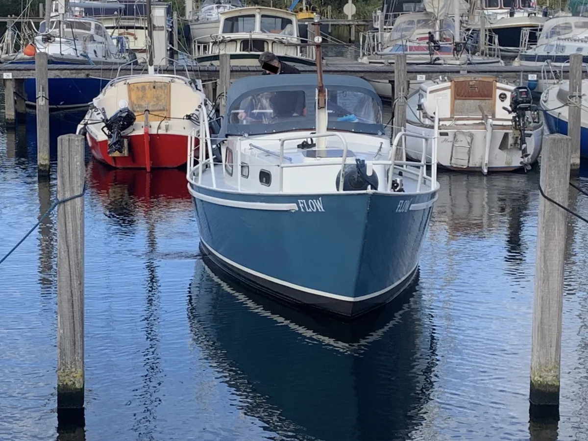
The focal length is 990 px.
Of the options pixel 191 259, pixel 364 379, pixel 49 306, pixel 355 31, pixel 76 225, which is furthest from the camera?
pixel 355 31

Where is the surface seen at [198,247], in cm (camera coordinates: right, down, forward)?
(-143, 40, 1482)

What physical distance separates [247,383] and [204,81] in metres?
18.6

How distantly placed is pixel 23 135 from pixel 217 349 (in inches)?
706

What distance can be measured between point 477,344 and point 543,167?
3.15 m

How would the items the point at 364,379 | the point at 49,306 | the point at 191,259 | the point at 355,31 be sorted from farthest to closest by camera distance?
the point at 355,31, the point at 191,259, the point at 49,306, the point at 364,379

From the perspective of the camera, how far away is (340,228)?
34.5ft

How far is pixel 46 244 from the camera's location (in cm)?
1483

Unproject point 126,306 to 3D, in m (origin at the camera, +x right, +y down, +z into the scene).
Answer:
(-2.03, 1.04, 11.91)

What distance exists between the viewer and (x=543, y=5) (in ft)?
221

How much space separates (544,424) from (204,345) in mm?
3818

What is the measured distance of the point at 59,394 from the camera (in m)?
8.49

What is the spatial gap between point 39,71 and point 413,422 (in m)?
12.8

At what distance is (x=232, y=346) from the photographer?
10.7 metres

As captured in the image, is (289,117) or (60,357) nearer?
(60,357)

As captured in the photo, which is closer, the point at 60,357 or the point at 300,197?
the point at 60,357

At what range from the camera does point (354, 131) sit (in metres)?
13.1

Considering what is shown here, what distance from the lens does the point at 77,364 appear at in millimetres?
8266

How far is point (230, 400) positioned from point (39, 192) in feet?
34.6

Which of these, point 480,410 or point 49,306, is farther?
point 49,306

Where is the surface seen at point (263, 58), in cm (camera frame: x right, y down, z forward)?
(-48, -253, 1534)

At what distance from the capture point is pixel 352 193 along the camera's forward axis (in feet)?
33.4

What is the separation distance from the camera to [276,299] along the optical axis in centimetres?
1209
